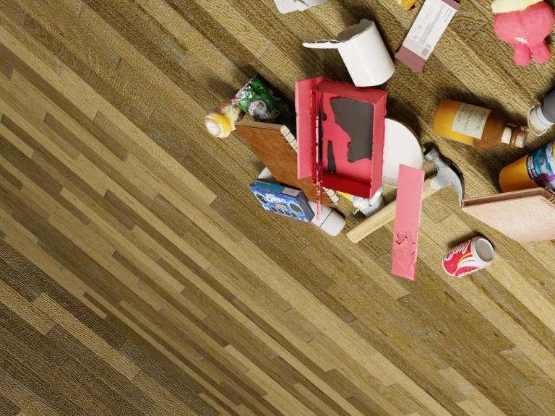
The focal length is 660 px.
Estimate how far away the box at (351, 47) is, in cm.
112.2
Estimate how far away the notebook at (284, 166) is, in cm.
137.4
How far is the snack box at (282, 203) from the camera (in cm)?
147.7
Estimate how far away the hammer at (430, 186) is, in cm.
137.1
